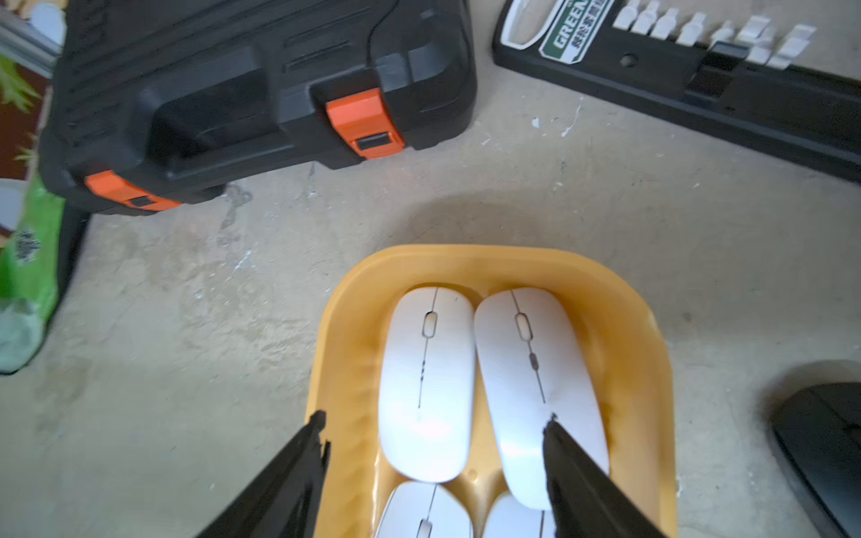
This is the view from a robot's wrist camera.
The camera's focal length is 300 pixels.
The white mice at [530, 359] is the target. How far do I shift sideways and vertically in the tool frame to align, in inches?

It's 2.2in right and 1.1in down.

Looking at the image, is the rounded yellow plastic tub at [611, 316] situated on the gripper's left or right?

Right, no doubt.

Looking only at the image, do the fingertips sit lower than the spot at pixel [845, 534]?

No.

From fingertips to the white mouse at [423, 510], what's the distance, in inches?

Something like 4.5in.

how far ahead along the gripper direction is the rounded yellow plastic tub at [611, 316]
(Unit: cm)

About 6.3cm, forward only.

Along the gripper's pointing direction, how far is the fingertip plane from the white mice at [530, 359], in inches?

Close to 2.6in.

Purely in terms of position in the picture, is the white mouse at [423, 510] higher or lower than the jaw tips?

In the picture, the white mouse at [423, 510] appears lower than the jaw tips.

